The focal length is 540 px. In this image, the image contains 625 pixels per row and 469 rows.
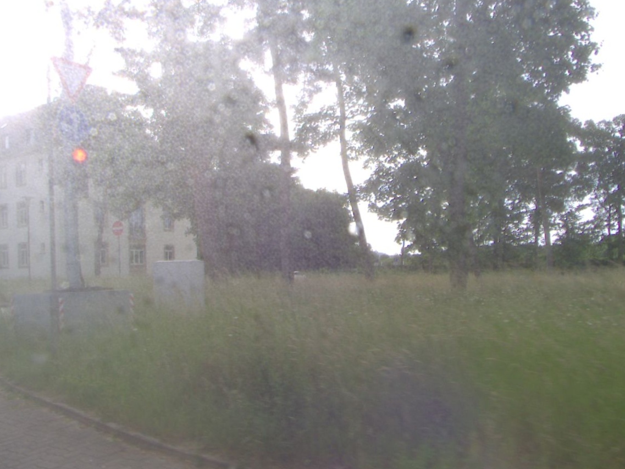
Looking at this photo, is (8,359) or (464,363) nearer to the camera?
(464,363)

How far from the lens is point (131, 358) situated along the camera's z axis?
6.09 m

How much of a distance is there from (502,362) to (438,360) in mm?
496

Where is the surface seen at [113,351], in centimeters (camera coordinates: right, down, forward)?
(-232, 131, 624)

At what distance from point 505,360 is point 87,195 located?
25.6ft

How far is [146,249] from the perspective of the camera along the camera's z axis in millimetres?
53593

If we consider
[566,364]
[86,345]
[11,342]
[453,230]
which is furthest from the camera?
[453,230]

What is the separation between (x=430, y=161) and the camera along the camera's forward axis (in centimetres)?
2010

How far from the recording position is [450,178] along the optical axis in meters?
17.5

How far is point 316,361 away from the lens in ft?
15.3

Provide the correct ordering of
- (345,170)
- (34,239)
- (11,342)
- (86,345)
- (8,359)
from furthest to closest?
(34,239), (345,170), (11,342), (8,359), (86,345)

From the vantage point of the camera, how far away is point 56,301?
24.0 ft

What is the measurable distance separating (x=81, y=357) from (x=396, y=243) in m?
15.8

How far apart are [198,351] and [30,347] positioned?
3753 mm

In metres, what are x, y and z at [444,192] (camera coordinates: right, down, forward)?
(5.01, -1.50, 20.61)

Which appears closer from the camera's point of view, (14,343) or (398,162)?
(14,343)

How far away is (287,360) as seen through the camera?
4644mm

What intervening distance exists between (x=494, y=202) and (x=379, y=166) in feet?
14.5

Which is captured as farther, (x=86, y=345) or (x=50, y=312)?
(x=50, y=312)

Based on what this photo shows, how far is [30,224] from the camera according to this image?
48.0 m

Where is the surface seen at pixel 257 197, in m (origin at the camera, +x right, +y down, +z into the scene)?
(-2.75, -1.81, 27.59)

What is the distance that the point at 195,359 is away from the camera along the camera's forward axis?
505cm

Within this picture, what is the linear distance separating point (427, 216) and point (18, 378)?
1576cm
